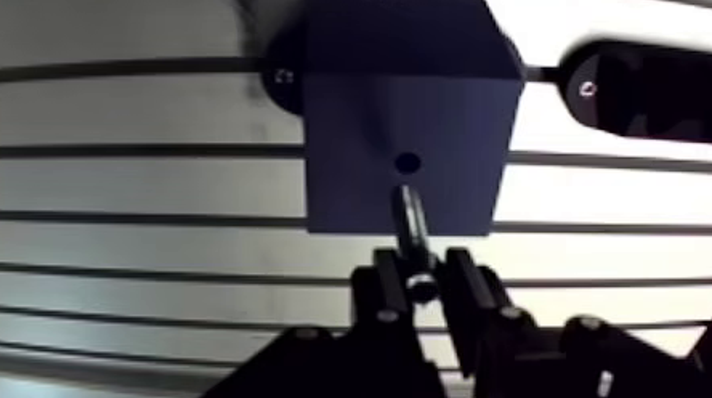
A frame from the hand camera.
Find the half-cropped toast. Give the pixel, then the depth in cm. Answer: Not in the image.
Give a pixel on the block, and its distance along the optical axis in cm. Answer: column 406, row 97, 20.5 cm
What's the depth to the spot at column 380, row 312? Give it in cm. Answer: 13.9
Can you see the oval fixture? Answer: Yes.
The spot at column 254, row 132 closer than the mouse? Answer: No mouse in view.
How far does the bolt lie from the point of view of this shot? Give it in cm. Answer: 19.4
